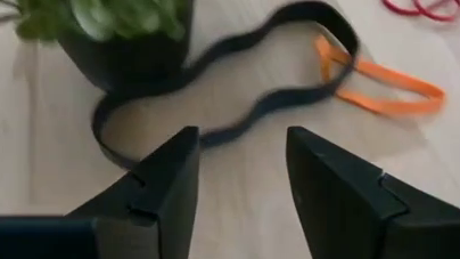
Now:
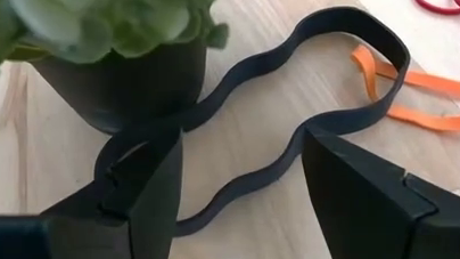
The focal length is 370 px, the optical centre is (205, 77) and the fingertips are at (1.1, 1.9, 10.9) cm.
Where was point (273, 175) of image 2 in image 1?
[236, 134]
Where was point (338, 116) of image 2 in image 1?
[297, 93]
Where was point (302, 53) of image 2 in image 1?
[274, 35]
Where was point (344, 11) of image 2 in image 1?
[314, 4]
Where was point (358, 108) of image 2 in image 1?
[312, 87]
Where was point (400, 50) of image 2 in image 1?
[354, 42]
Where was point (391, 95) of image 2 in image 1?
[341, 78]
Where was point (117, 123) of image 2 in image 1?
[113, 84]
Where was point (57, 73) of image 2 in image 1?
[69, 42]
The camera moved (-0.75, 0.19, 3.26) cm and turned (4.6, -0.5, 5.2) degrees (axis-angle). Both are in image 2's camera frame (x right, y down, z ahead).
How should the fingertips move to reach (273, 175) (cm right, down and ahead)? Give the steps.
In image 1: (236, 134)
Lens distortion: small
Without the rotation = (236, 134) rotated by (-4.6, 0.5, -5.2) degrees = (246, 162)
Parallax in x = 246 - 273 = -27 px
Pixels from centre = 246 - 205 = 41 px
Depth = (focal length * move right - pixels from centre * move ahead) / parallax = (370 * (-0.75) - 41 * 3.26) / (-27) = (-277.5 - 133.66) / (-27) = -411.16 / (-27) = 15.2 cm
Right of the camera = (x - centre x) * depth / focal length = (273 - 205) * 15.2 / 370 = 2.8 cm
Down from the camera = (y - centre y) * depth / focal length = (175 - 77) * 15.2 / 370 = 4.0 cm
Offset = (right, down, depth) - fingertips = (2.8, 4.0, 15.2) - (1.1, 1.9, 10.9) = (1.7, 2.1, 4.3) cm
If I closed now, would that point be between the fingertips? no
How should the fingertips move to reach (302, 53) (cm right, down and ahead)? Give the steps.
In image 1: (274, 35)
Lens distortion: small
Without the rotation = (274, 35) rotated by (-4.6, 0.5, -5.2) degrees = (274, 59)
Parallax in x = 274 - 302 = -28 px
Pixels from centre = 274 - 205 = 69 px
Depth = (focal length * move right - pixels from centre * move ahead) / parallax = (370 * (-0.75) - 69 * 3.26) / (-28) = (-277.5 - 224.94) / (-28) = -502.44 / (-28) = 17.9 cm
Right of the camera = (x - centre x) * depth / focal length = (302 - 205) * 17.9 / 370 = 4.7 cm
Down from the camera = (y - centre y) * depth / focal length = (53 - 77) * 17.9 / 370 = -1.2 cm
Offset = (right, down, depth) - fingertips = (4.7, -1.2, 17.9) - (1.1, 1.9, 10.9) = (3.6, -3.1, 7.0) cm
If I closed now, would that point be between the fingertips? no
